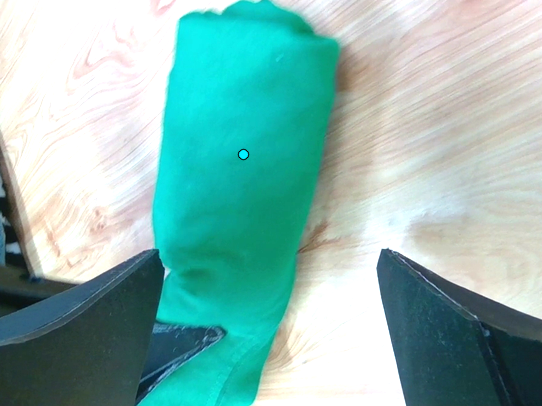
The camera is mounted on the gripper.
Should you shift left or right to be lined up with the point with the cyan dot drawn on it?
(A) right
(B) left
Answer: B
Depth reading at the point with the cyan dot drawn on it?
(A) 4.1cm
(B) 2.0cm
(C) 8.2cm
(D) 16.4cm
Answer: D
